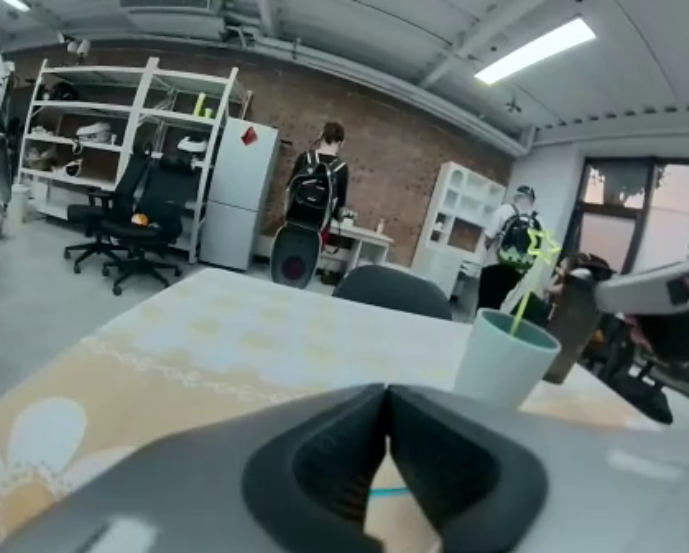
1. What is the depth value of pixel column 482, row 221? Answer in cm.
309.8cm from the camera.
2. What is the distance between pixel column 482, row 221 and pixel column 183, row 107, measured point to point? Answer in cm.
About 416.3cm, straight-line.
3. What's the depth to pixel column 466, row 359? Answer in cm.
Somewhere near 20.4cm.
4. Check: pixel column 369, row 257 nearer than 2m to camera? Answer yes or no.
no
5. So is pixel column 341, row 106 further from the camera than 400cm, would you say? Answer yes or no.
no
